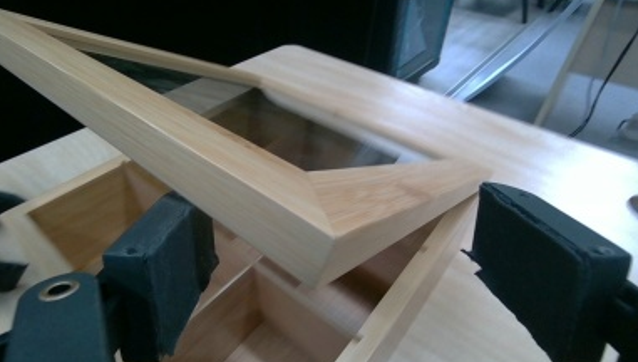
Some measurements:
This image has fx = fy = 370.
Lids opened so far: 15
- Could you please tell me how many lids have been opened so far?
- So far, 15 lids have been opened.
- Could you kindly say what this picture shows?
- The picture shows a compartmented wooden box with a raised, clear-paneled lid on a table, seen between two black gripper fingers.
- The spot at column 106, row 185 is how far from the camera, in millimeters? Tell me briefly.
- Looks like 265 mm.
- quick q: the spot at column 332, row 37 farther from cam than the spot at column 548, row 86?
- nope
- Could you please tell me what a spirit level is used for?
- A spirit level is used to check whether a surface is perfectly horizontal or vertical.
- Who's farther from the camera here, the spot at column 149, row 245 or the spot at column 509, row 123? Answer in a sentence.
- The spot at column 509, row 123 is the farther one.
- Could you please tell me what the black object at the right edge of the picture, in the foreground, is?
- A gripper finger
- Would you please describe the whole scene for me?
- A wooden box with divided compartments sits on a light wood table, and its framed, see-through lid is tilted partly open. Two black gripper fingers are in the foreground, one on each side. Behind the table there is a dark object and a greyish floor.
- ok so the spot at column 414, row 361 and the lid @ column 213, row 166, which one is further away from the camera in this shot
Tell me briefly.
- Farther: the spot at column 414, row 361
